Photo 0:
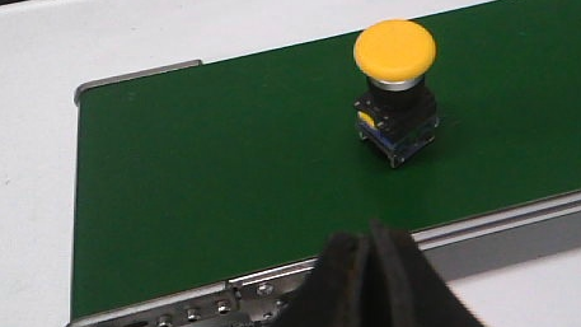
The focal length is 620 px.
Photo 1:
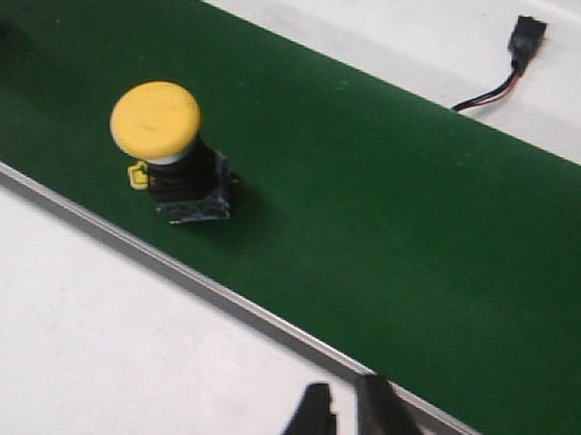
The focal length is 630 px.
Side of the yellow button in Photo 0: right.
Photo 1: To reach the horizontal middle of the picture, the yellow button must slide right.
